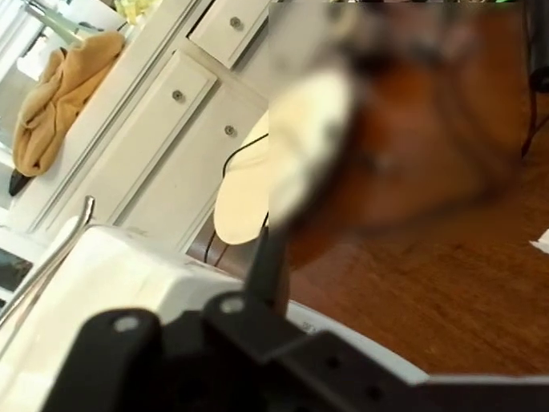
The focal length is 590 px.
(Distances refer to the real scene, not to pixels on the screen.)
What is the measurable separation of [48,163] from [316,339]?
1.671 m

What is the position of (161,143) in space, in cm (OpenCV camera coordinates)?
(-31.7, -17.7, 170.5)

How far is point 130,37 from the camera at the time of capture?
5.604 ft

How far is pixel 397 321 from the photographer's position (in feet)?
1.343

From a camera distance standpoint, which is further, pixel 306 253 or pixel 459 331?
pixel 306 253

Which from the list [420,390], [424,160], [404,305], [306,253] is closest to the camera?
[420,390]

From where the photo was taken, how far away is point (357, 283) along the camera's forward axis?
0.471m

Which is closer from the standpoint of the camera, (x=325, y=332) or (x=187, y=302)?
(x=325, y=332)

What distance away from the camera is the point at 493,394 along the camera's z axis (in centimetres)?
9.1

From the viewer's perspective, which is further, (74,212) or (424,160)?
(74,212)

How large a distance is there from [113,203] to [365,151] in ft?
4.179

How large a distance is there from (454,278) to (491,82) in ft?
0.581

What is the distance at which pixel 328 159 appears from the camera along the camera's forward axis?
0.574 meters

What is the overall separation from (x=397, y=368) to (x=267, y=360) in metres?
0.154

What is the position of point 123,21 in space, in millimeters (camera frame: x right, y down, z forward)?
(-468, -580, 1878)

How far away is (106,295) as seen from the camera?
25.6 centimetres

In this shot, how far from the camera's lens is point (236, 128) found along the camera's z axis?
1.753 metres

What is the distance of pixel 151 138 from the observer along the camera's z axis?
1.693 metres

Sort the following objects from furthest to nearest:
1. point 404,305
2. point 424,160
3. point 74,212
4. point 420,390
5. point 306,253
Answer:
point 74,212, point 306,253, point 424,160, point 404,305, point 420,390

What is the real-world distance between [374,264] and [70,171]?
1.366 metres

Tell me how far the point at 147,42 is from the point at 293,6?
42.0 cm

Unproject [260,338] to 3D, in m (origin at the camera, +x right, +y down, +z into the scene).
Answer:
(-0.002, 0.023, 0.105)

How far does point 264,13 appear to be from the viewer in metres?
1.652
